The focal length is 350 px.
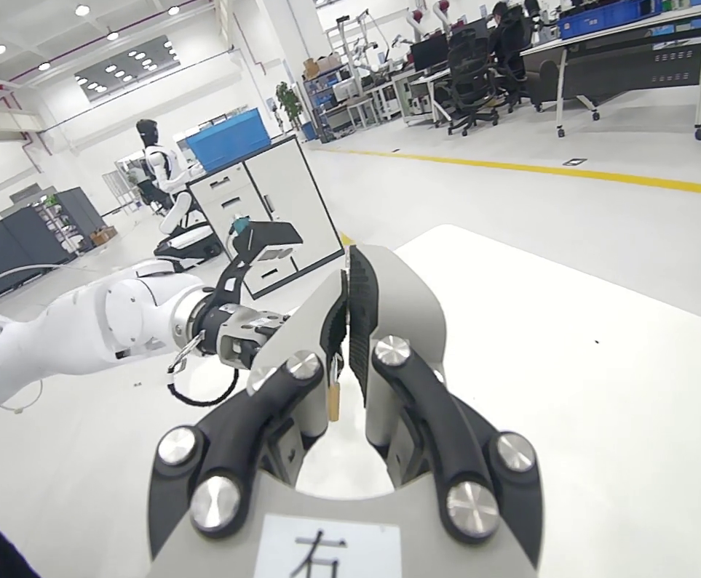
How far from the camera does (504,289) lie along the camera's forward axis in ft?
1.655

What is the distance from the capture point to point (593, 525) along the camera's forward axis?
0.258 m

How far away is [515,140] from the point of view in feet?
10.865

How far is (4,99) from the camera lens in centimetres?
528.9

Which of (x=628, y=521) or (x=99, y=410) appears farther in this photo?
(x=99, y=410)

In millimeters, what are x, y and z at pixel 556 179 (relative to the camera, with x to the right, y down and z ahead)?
(1399, -744, 2342)

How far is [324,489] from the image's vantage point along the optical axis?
14.34 inches

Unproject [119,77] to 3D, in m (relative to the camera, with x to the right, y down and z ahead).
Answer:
(-4.286, -3.963, 5.841)

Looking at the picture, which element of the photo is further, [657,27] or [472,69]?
[472,69]

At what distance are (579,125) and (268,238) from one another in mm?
3642

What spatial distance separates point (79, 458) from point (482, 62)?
5305 millimetres

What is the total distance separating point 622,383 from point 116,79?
8212mm

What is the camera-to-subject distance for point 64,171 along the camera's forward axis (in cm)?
596.5

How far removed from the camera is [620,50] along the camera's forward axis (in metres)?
2.348

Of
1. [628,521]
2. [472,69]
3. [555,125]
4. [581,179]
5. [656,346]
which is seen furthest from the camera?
[472,69]

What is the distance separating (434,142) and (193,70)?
16.429 ft

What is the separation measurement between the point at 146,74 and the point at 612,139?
24.124ft

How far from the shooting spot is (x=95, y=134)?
19.538ft

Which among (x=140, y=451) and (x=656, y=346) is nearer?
(x=656, y=346)

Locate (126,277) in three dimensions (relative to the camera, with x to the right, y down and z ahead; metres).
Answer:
(-0.260, -0.014, 0.387)

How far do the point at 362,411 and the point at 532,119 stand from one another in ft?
13.899

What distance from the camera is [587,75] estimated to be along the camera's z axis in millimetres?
2633

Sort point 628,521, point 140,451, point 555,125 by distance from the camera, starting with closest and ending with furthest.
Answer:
point 628,521 → point 140,451 → point 555,125
